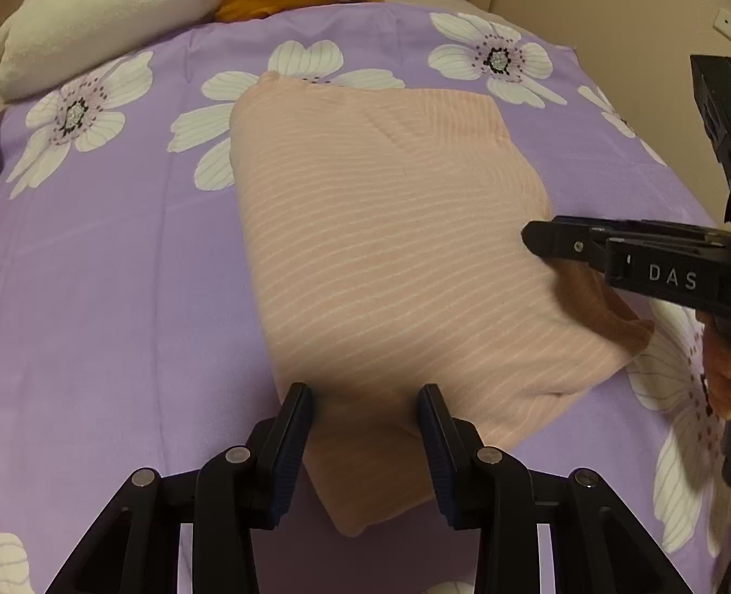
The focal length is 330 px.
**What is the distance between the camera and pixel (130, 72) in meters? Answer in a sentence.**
The camera is 0.257 m from pixel (130, 72).

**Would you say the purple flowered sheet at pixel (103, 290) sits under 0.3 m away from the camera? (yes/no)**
Yes

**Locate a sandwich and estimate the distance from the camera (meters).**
I'd need a view that shows the sandwich, and this one doesn't.

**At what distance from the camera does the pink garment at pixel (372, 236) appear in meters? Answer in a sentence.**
Its depth is about 0.142 m.

